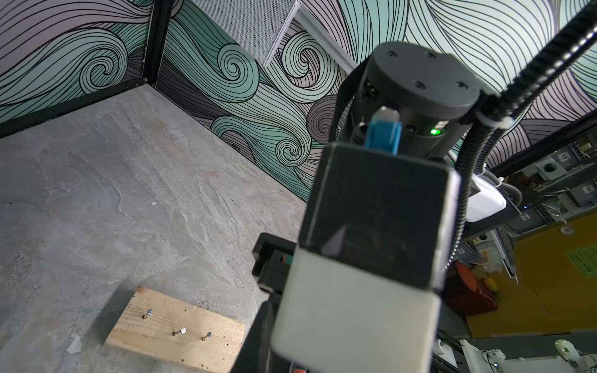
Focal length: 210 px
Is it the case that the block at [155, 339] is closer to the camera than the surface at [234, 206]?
Yes.
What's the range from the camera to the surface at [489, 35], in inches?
17.9in.
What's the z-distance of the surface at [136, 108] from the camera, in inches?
22.4in.
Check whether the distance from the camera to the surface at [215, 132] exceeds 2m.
No.
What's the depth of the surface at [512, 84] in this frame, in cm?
9.7cm.
